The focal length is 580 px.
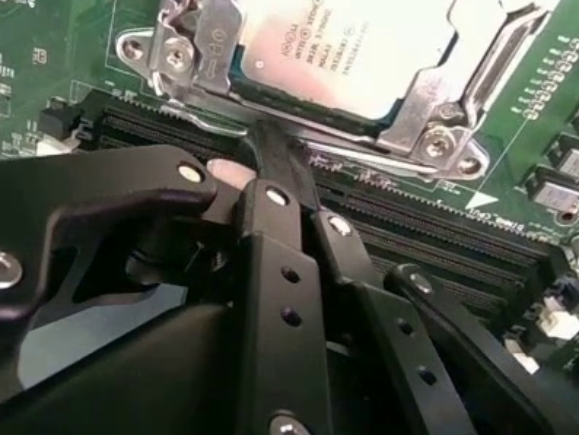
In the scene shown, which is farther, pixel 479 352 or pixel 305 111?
pixel 305 111

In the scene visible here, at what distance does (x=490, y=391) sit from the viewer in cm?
10.8

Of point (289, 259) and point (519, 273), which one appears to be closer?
point (289, 259)

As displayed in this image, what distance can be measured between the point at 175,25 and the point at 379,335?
0.292 ft

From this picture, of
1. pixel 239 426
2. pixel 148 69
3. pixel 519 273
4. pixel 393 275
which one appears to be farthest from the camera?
pixel 519 273

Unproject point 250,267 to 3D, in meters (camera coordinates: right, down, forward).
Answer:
(-0.006, 0.008, 0.093)

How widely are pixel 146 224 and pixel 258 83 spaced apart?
57mm

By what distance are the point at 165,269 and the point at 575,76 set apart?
0.350 ft

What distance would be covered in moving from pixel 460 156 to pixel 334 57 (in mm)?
46

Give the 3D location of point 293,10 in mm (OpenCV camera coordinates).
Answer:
(1, -47, 130)

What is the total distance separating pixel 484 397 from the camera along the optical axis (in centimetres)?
10.8

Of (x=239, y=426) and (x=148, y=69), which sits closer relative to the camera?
(x=239, y=426)

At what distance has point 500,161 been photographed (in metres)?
0.159

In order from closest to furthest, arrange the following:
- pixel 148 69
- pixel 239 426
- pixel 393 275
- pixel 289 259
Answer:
pixel 239 426
pixel 289 259
pixel 393 275
pixel 148 69

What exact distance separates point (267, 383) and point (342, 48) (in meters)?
0.088

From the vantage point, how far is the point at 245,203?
0.116 meters

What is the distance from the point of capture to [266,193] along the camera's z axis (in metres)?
0.122

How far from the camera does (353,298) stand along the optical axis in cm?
10.6

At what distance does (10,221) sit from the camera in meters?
0.076

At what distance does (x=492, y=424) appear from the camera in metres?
0.107

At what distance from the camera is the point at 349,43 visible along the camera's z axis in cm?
13.4

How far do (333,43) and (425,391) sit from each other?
0.081m

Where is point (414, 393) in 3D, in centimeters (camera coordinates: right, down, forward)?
(1.7, 2.5, 8.5)
